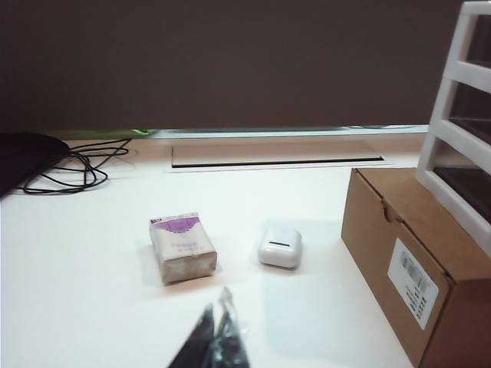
Question: gripper has to go left to reach the small glossy white oval case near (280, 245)?
(A) No
(B) Yes
Answer: A

Question: gripper has to go left to reach the purple label?
(A) No
(B) Yes
Answer: B

Question: How far past the fingertips, in the pointing direction, is the purple label?
(A) 19.9 centimeters
(B) 8.0 centimeters
(C) 31.4 centimeters
(D) 12.6 centimeters
Answer: A

Question: Along the gripper's pointing direction, how far is the fingertip plane from the small glossy white oval case?
(A) 11.7 centimeters
(B) 6.4 centimeters
(C) 3.5 centimeters
(D) 21.1 centimeters
Answer: D

